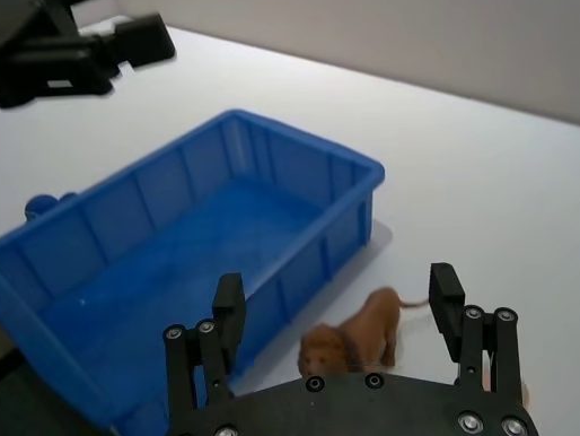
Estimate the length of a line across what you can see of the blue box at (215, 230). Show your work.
Physical size ≈ 24.6 cm
Edge pixels: (35, 370), (331, 141)
Size in pixels = √((331 - 35)² + (370 - 141)²) = 374 px
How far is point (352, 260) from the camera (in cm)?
36.1
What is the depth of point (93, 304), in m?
0.338
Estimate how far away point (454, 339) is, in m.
0.143
